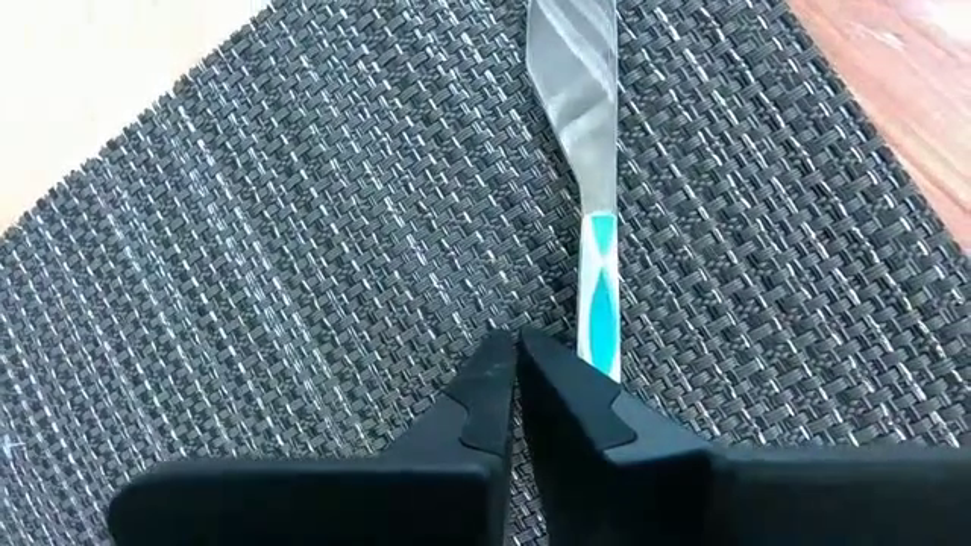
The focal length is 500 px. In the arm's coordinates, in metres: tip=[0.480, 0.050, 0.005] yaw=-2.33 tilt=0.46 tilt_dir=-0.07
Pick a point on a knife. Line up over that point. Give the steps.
Knife: at (575, 91)
Spot straight below the gripper: (529, 355)
Gap right in the image ~ 0.010 m
Gap up in the image ~ 0.056 m
Image right, in the arm's axes = (cos(yaw), sin(yaw)) = (cos(-2.33), sin(-2.33)) = (-0.688, -0.725)
Image up, in the arm's axes = (-sin(yaw), cos(yaw)) = (0.725, -0.688)
Move = gap right * image right + gap up * image up = 0.010 * (-0.688, -0.725) + 0.056 * (0.725, -0.688) = (0.034, -0.046) m
New position = tip + move = (0.480, 0.050) + (0.034, -0.046) = (0.514, 0.004) m
Distance to move = sqrt(0.034**2 + (-0.046)**2) = 0.057 m
Lined up to begin with (within 0.02 m)? 0.057 >= 0.02, so no
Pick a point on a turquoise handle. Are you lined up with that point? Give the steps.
Turquoise handle: at (603, 281)
Spot straight below the gripper: (529, 355)
Gap right in the image ~ 0.016 m
Gap up in the image ~ 0.017 m
Image right, in the arm's axes = (cos(yaw), sin(yaw)) = (cos(-2.33), sin(-2.33)) = (-0.688, -0.725)
Image up, in the arm's axes = (-sin(yaw), cos(yaw)) = (0.725, -0.688)
Move = gap right * image right + gap up * image up = 0.016 * (-0.688, -0.725) + 0.017 * (0.725, -0.688) = (0.001, -0.023) m
New position = tip + move = (0.480, 0.050) + (0.001, -0.023) = (0.481, 0.027) m
Distance to move = sqrt(0.001**2 + (-0.023)**2) = 0.023 m
Lined up (within 0.02 m)? 0.023 >= 0.02, so no
